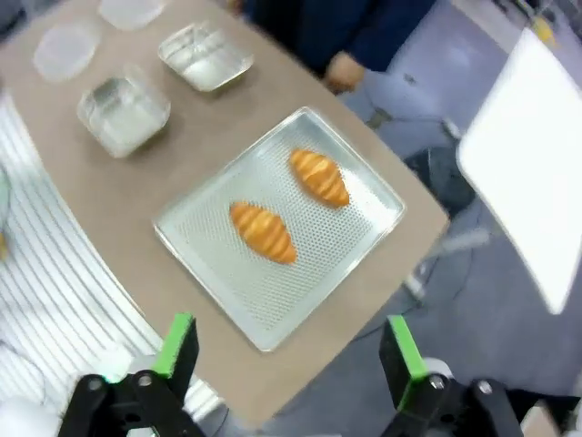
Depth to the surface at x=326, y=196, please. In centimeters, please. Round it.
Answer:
The camera depth at the surface at x=326, y=196 is 62 cm.
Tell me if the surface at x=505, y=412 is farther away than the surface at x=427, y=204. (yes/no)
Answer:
no
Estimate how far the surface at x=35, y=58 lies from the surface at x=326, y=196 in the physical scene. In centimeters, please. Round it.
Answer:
The segment joining the surface at x=326, y=196 and the surface at x=35, y=58 has a length of 81 cm.
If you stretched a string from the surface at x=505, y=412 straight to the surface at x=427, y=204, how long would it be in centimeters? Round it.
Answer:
From the surface at x=505, y=412 to the surface at x=427, y=204 it is 68 cm.
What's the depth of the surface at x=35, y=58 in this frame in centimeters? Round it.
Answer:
Seen from the camera, the surface at x=35, y=58 lies at a depth of 58 cm.
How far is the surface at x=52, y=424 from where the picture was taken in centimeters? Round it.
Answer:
In this image, the depth of the surface at x=52, y=424 is roughly 51 cm.
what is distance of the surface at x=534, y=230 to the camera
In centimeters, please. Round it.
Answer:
The camera is separated from the surface at x=534, y=230 by 78 cm.
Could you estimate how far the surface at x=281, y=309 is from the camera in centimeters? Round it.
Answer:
Along the camera's viewing axis, the surface at x=281, y=309 is 57 cm out.
